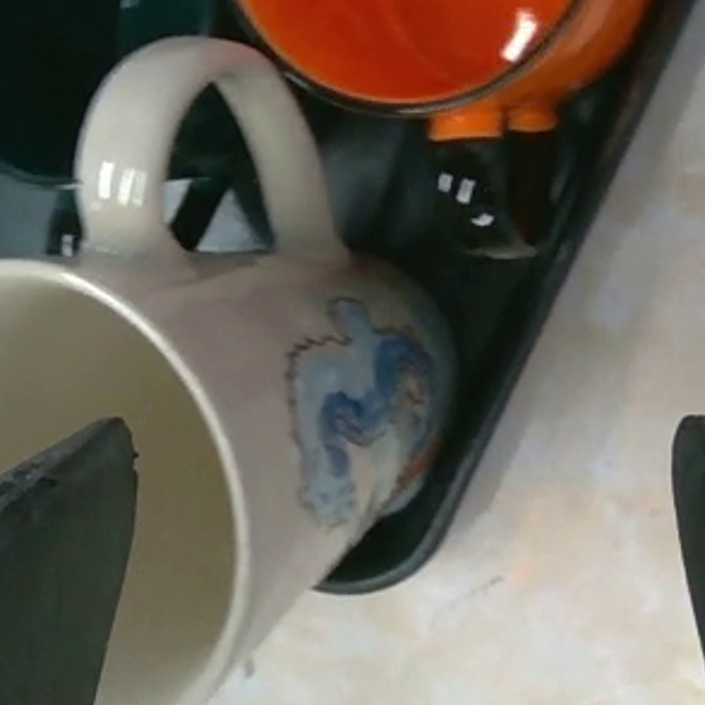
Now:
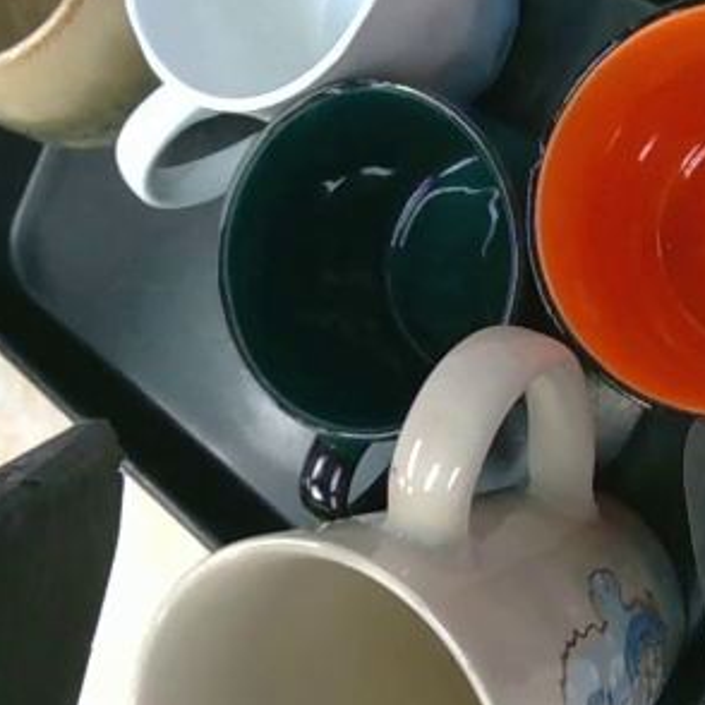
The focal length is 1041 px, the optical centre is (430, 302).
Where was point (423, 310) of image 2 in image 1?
hidden
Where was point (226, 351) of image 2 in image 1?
out of view
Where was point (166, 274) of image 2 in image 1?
out of view
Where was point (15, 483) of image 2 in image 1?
on the gripper
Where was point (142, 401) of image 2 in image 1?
out of view
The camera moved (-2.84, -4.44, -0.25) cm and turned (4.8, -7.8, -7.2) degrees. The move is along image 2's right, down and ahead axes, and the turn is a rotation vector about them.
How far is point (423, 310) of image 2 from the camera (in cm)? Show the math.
In image 1: hidden, so can't triangulate
Depth ≈ 32.9 cm
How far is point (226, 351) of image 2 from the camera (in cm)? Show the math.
In image 1: out of view, so can't triangulate
Depth ≈ 38.1 cm
